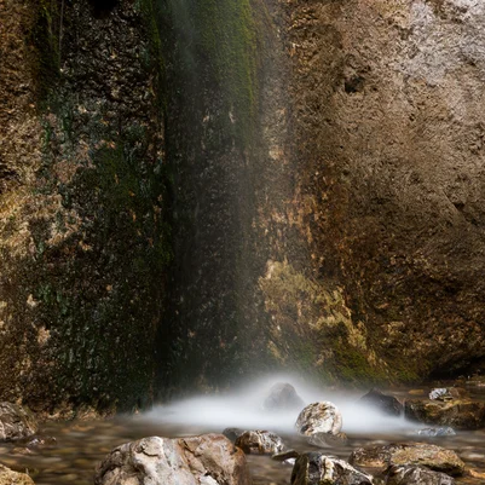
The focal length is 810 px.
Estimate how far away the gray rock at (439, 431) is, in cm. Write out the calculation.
Edge pixels: (417, 432), (456, 432)
Physical span ≈ 18.4 cm
Span in the image = 456 - 417 = 39 px
Distance = focal length × physical span / span in the image = 810 × 18.4 / 39 = 382.2 cm
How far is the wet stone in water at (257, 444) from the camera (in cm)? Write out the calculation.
Edge pixels: (235, 442), (284, 443)
Physical span ≈ 19.8 cm
Span in the image = √((284 - 235)² + (443 - 442)²) = 49 px
Distance = focal length × physical span / span in the image = 810 × 19.8 / 49 = 327.3 cm
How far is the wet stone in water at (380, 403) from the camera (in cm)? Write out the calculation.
Edge pixels: (366, 392), (402, 413)
Physical span ≈ 22.6 cm
Span in the image = √((402 - 366)² + (413 - 392)²) = 42 px
Distance = focal length × physical span / span in the image = 810 × 22.6 / 42 = 435.9 cm
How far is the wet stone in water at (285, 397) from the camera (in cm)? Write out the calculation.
Edge pixels: (263, 402), (303, 402)
Physical span ≈ 21.7 cm
Span in the image = 303 - 263 = 40 px
Distance = focal length × physical span / span in the image = 810 × 21.7 / 40 = 439.4 cm
